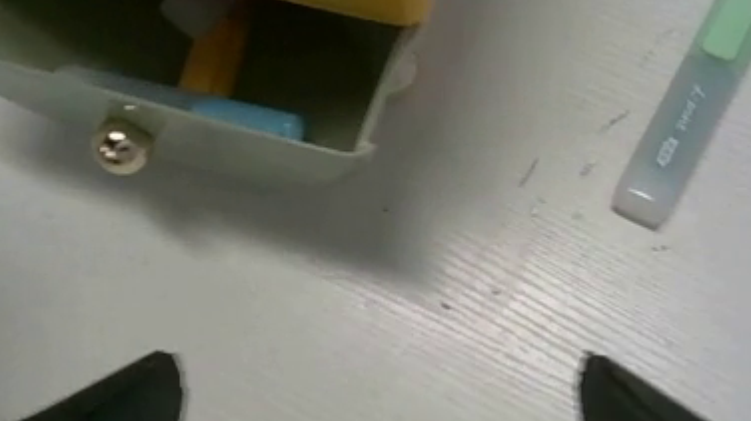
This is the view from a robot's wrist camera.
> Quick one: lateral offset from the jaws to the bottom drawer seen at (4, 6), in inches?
6.7in left
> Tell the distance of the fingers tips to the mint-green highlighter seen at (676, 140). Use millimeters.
221mm
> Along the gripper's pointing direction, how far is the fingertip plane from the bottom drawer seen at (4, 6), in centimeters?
22.1cm
